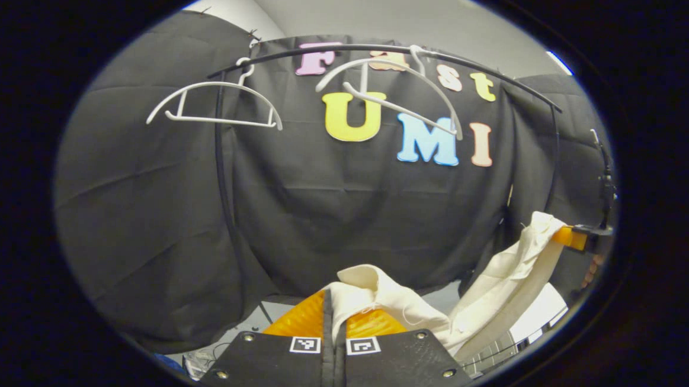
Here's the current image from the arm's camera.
Distance of the surface at x=281, y=233 relative to the surface at x=195, y=105? [centimetres] Answer: 90.1 cm.
What is the depth value of the surface at x=216, y=318? [centimetres] Answer: 66.3 cm.
Which one's further back, the surface at x=188, y=201 or the surface at x=281, y=233? Answer: The surface at x=281, y=233.
How far away from the viewer does the surface at x=391, y=221 sit? [centimetres] Answer: 94.5 cm.
